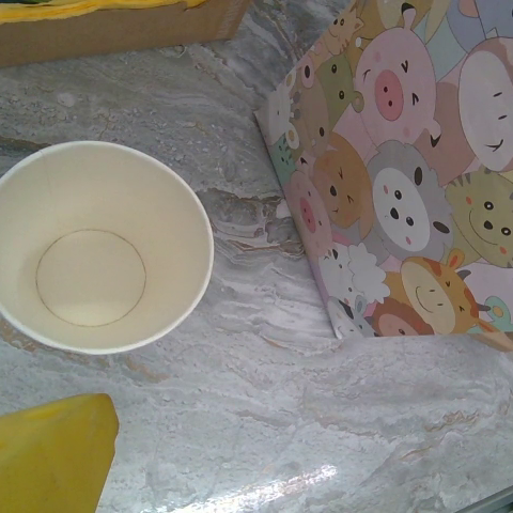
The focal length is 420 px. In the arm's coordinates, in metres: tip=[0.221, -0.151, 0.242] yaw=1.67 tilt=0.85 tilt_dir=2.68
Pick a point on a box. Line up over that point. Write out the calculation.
Box: at (111, 31)
Spot straight below the gripper: (149, 377)
Offset right in the picture ≈ -0.051 m
Offset up in the picture ≈ 0.225 m
Picture right, in the arm's axes = (cos(yaw), sin(yaw)) = (cos(1.67), sin(1.67)) = (-0.099, 0.995)
Picture up, in the arm's axes = (-sin(yaw), cos(yaw)) = (-0.995, -0.099)
Move = offset right · picture right + offset up · picture up = -0.051 · (-0.099, 0.995) + 0.225 · (-0.995, -0.099) = (-0.219, -0.073) m
Target = tip + move = (0.221, -0.151) + (-0.219, -0.073) = (0.002, -0.224) m
Distance to move = √((-0.219)² + (-0.073)²) = 0.231 m
Lined up to begin with (within 0.02 m)? 0.231 ≥ 0.02, so no
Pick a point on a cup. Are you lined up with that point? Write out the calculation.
Cup: at (92, 235)
Spot straight below the gripper: (149, 377)
Offset right in the picture ≈ -0.046 m
Offset up in the picture ≈ 0.087 m
Picture right, in the arm's axes = (cos(yaw), sin(yaw)) = (cos(1.67), sin(1.67)) = (-0.099, 0.995)
Picture up, in the arm's axes = (-sin(yaw), cos(yaw)) = (-0.995, -0.099)
Move = offset right · picture right + offset up · picture up = -0.046 · (-0.099, 0.995) + 0.087 · (-0.995, -0.099) = (-0.082, -0.054) m
Target = tip + move = (0.221, -0.151) + (-0.082, -0.054) = (0.139, -0.205) m
Distance to move = √((-0.082)² + (-0.054)²) = 0.098 m
Lined up (within 0.02 m)? 0.098 ≥ 0.02, so no
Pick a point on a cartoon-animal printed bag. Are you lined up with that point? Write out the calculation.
Cartoon-animal printed bag: at (460, 144)
Spot straight below the gripper: (149, 377)
Offset right in the picture ≈ 0.094 m
Offset up in the picture ≈ 0.107 m
Picture right, in the arm's axes = (cos(yaw), sin(yaw)) = (cos(1.67), sin(1.67)) = (-0.099, 0.995)
Picture up, in the arm's axes = (-sin(yaw), cos(yaw)) = (-0.995, -0.099)
Move = offset right · picture right + offset up · picture up = 0.094 · (-0.099, 0.995) + 0.107 · (-0.995, -0.099) = (-0.116, 0.083) m
Target = tip + move = (0.221, -0.151) + (-0.116, 0.083) = (0.105, -0.068) m
Distance to move = √((-0.116)² + 0.083²) = 0.143 m
Lined up (within 0.02 m)? 0.143 ≥ 0.02, so no
